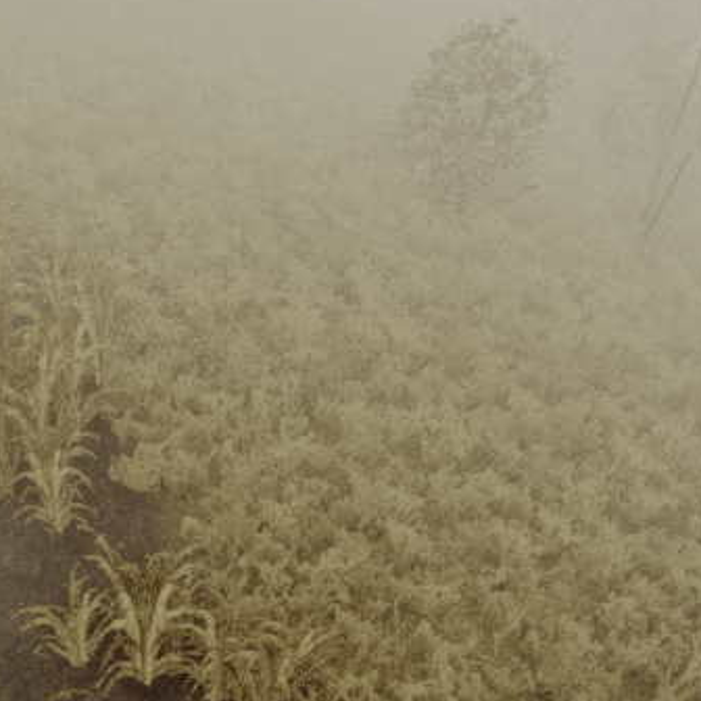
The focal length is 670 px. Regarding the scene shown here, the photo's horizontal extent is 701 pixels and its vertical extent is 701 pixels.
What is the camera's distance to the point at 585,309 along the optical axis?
11.6m

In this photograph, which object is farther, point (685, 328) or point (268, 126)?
point (268, 126)

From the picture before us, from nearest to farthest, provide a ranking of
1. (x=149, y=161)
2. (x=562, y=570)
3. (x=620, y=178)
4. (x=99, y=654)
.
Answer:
(x=99, y=654) → (x=562, y=570) → (x=149, y=161) → (x=620, y=178)

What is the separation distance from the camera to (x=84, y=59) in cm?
1535

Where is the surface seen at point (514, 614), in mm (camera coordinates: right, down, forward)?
(1645, 2666, 6427)

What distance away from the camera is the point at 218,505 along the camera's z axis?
702 cm

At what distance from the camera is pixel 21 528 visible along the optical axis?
6.33 meters

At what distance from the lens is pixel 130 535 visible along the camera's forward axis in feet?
21.4

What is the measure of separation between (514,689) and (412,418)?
3238 mm

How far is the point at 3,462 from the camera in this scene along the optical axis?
6.29 m

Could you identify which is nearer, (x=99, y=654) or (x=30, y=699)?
(x=30, y=699)

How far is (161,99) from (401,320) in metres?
7.15

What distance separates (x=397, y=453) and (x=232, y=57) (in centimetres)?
1260

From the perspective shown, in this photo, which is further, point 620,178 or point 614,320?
point 620,178

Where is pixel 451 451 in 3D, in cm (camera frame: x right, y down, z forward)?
(127, 130, 827)

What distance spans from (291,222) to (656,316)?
6502 mm

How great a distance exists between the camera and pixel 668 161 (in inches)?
718

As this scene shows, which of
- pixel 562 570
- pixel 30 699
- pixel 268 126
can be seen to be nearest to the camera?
pixel 30 699

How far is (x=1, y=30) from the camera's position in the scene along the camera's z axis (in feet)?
49.5

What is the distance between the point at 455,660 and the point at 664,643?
8.32 feet

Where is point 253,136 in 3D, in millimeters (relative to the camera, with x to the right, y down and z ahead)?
(-1928, -4125, 13870)

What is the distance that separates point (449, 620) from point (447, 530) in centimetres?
112

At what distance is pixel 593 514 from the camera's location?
25.8 feet
